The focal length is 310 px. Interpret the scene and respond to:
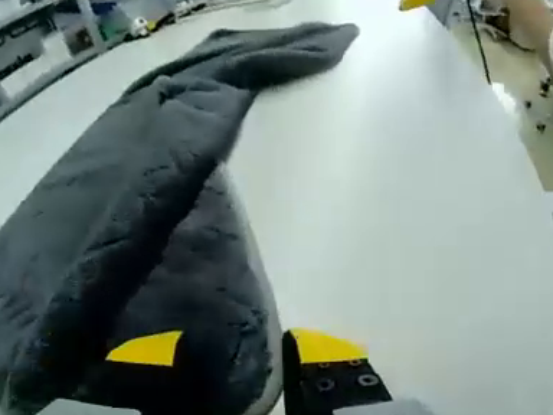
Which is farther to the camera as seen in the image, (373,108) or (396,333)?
(373,108)

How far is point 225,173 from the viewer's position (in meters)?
0.221

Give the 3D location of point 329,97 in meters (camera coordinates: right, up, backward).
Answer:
(0.055, 0.110, -0.293)

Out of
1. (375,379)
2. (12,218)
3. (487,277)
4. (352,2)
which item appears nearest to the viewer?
(375,379)

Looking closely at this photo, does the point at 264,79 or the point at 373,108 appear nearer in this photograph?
the point at 373,108

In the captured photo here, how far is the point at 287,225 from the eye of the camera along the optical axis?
18.0cm

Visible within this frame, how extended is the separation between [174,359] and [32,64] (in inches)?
100.76

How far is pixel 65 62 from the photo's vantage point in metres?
1.761

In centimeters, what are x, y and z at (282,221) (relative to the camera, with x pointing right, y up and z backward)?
(0.4, -0.8, -18.2)

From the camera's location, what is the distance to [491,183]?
0.174 meters

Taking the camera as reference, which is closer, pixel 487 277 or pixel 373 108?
pixel 487 277

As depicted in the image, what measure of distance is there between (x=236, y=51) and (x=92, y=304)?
432 mm

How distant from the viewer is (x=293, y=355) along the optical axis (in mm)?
102

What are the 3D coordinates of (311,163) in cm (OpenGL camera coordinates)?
(2.6, 3.1, -21.9)

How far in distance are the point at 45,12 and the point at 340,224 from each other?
10.441ft

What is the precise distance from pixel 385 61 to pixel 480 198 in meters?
0.264

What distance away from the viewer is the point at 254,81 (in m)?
0.332

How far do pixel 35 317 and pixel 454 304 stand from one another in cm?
23.6

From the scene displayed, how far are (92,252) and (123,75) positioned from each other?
574mm

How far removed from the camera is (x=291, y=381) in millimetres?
95

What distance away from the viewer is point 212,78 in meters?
0.327

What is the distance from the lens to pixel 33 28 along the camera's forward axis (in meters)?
1.723

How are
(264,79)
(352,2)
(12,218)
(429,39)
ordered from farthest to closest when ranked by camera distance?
(352,2) > (429,39) > (264,79) > (12,218)
